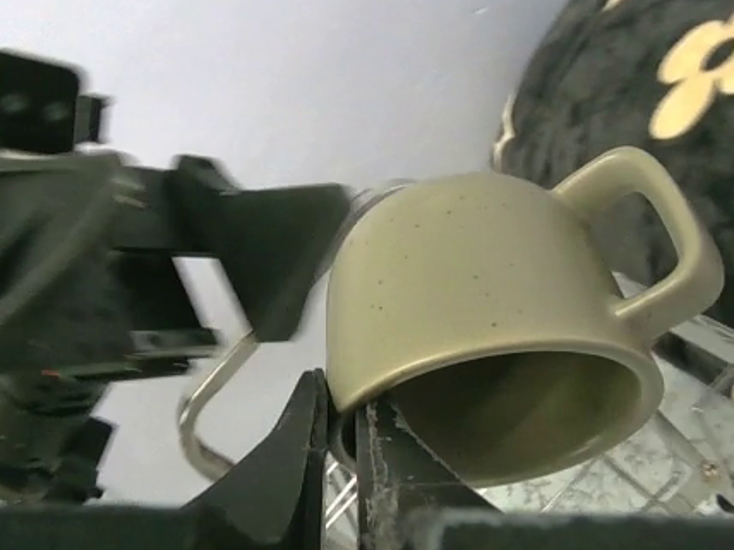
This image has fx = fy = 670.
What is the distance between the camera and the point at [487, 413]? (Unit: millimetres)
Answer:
162 mm
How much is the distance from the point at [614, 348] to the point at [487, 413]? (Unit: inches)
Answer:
2.2 in
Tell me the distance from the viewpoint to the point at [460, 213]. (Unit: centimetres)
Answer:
12.9 cm
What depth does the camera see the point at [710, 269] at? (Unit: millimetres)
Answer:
123 mm
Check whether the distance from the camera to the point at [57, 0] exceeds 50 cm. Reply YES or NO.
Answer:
YES
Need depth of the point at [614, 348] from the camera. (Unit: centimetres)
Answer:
11.3 cm
